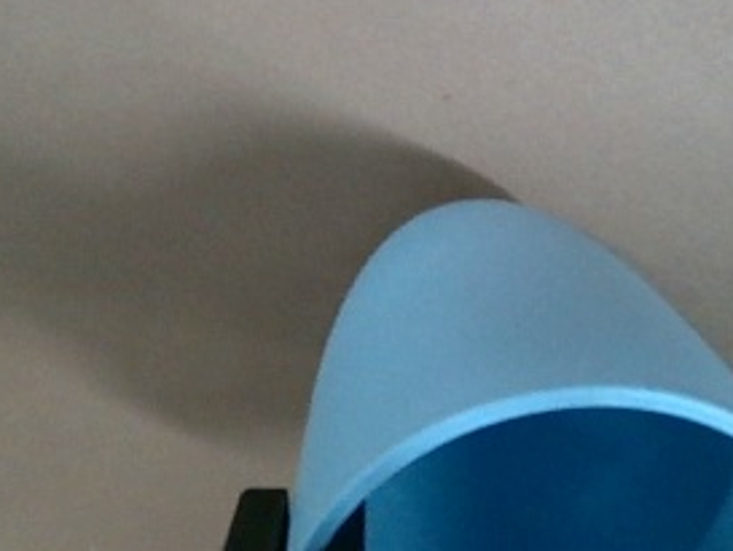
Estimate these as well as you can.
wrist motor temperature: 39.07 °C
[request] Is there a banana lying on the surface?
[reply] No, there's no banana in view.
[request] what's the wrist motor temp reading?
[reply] The wrist motor temperature reads 39.07 °C.
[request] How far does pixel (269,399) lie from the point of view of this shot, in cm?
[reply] 24.8
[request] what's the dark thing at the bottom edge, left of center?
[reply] Black block-like piece, probably a gripper finger
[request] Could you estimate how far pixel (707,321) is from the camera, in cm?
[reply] 24.4
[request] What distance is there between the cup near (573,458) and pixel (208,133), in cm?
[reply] 10.3
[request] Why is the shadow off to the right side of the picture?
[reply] It isn't, the big shadow falls toward the left side.
